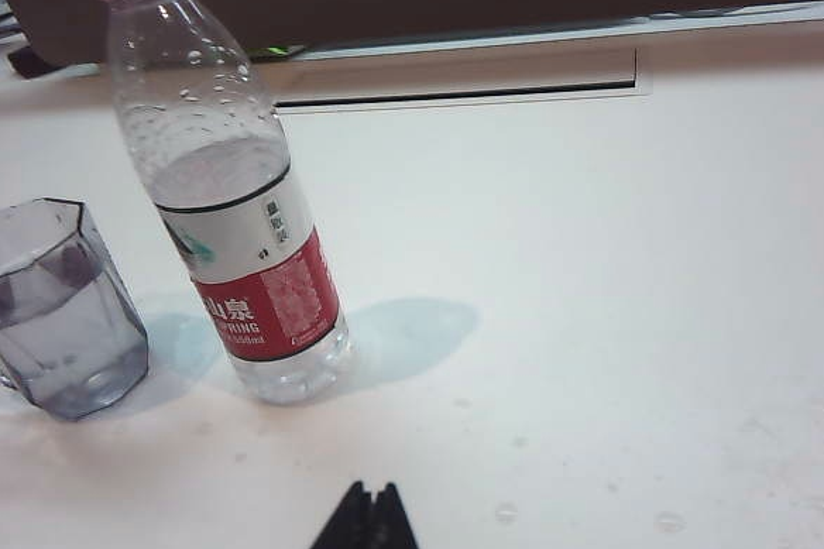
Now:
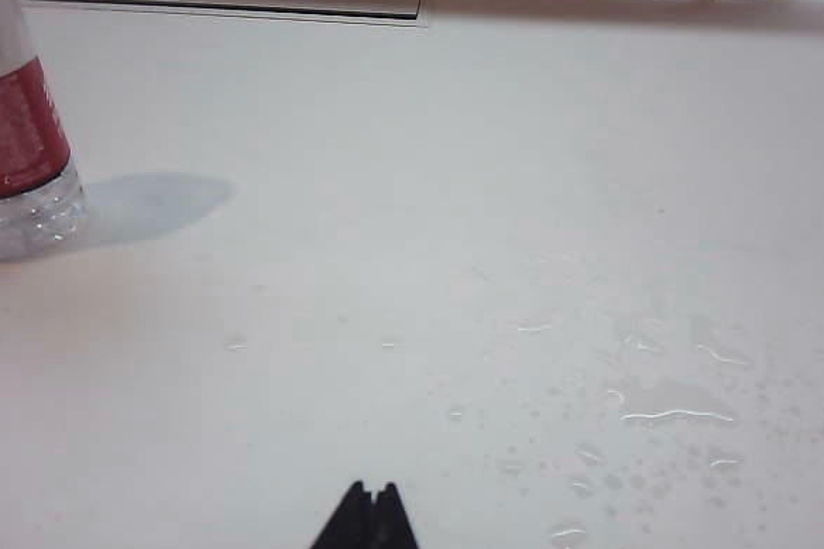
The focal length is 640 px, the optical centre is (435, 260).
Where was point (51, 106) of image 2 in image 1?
[325, 266]
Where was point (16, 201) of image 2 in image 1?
[299, 357]
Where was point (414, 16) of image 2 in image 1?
[631, 82]
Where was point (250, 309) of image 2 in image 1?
[517, 469]
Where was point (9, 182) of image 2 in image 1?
[295, 343]
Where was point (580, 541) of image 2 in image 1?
out of view
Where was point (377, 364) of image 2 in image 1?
out of view
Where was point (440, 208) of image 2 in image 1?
[702, 335]
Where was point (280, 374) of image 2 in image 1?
out of view
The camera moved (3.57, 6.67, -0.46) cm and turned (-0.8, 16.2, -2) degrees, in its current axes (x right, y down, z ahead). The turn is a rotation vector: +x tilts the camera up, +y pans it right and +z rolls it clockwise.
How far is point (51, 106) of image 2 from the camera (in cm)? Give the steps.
In image 1: (325, 266)
Lens distortion: small
Corrected for the turn = (325, 266) rotated by (0.8, -16.2, 2) degrees = (124, 250)
Parallax in y = 250 - 106 = 144 px
Pixels from centre = 250 - 260 = -10 px
Depth = (focal length × move down - pixels from centre × move ahead) / parallax = (640 × 6.67 - (-10) × (-0.46)) / 144 = (4268.8 - 4.6) / 144 = 4264.2 / 144 = 29.6 cm
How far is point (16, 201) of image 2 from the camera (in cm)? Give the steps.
In image 1: (299, 357)
Lens distortion: small
Corrected for the turn = (299, 357) rotated by (0.8, -16.2, 2) degrees = (89, 349)
Parallax in y = 349 - 201 = 148 px
Pixels from centre = 349 - 260 = 89 px
Depth = (focal length × move down - pixels from centre × move ahead) / parallax = (640 × 6.67 - 89 × (-0.46)) / 148 = (4268.8 - (-40.94)) / 148 = 4309.74 / 148 = 29.1 cm
